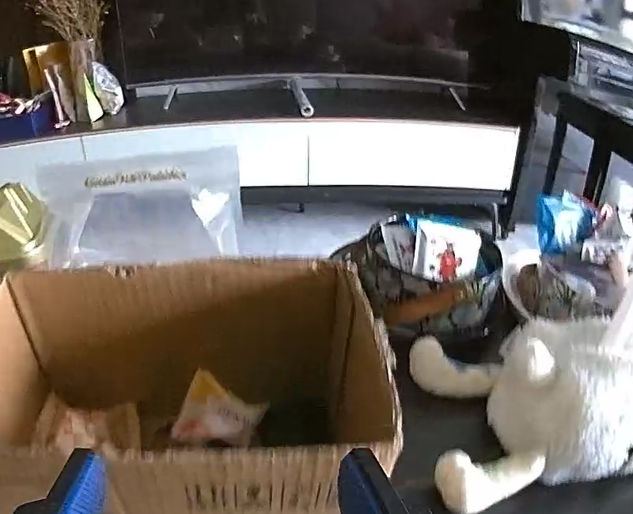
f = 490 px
The depth at the white plush toy near <586, 406> is 31 cm.
Going straight from the white plush toy near <586, 406> to the point at <339, 102> covers 130 cm.
Looking through the camera, the yellow snack packet near <214, 410> is about 32 cm away.
